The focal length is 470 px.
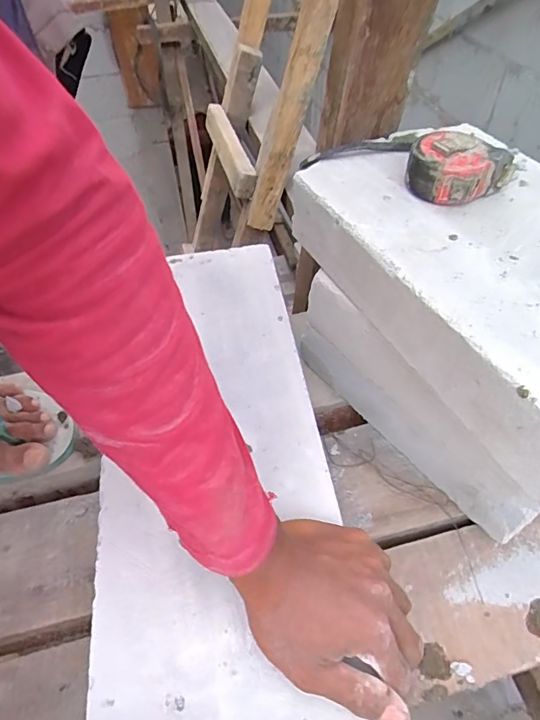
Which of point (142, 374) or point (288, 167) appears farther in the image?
point (288, 167)

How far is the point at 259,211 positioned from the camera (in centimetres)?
94.7

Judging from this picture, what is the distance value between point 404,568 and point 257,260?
37.0 centimetres

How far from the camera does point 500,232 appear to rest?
0.360 m

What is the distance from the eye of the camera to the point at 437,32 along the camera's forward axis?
1302 millimetres

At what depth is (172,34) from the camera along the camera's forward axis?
1.762 meters

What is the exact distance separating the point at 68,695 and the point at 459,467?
0.374m

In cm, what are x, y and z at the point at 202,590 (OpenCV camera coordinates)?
(-5.0, 17.3, 34.9)

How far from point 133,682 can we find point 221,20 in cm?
191.4

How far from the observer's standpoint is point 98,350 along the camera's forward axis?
22.5 cm

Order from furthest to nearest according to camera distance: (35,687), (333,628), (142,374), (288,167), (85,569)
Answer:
1. (288,167)
2. (85,569)
3. (35,687)
4. (333,628)
5. (142,374)

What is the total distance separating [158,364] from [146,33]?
6.808 ft

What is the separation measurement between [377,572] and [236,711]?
5.08 inches

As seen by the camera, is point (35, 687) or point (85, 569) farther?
point (85, 569)

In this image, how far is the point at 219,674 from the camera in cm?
31.8

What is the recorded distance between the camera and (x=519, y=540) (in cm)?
43.9

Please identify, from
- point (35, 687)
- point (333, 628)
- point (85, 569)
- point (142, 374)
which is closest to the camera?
point (142, 374)

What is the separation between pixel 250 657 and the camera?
32.3 centimetres

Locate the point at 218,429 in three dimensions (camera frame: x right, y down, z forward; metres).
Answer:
(-0.031, 0.042, 0.281)

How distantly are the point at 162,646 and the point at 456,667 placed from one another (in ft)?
0.778

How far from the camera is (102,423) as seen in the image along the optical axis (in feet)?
0.842

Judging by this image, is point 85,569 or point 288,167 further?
point 288,167

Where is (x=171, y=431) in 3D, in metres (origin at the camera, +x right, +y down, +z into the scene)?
(-0.054, 0.039, 0.258)
